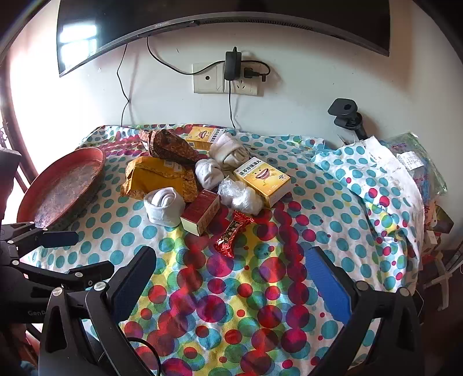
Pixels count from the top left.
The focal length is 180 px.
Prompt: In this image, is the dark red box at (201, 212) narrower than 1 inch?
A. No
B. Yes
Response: A. No

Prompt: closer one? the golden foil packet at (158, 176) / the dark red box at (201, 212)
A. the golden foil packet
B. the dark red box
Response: B. the dark red box

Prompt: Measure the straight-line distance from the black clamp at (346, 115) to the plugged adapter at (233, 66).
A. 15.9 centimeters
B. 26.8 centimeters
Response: B. 26.8 centimeters

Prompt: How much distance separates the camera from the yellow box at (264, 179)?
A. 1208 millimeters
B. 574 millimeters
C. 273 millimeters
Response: C. 273 millimeters

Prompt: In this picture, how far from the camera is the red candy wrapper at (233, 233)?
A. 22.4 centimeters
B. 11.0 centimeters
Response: A. 22.4 centimeters

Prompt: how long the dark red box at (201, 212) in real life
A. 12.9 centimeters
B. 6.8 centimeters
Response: B. 6.8 centimeters

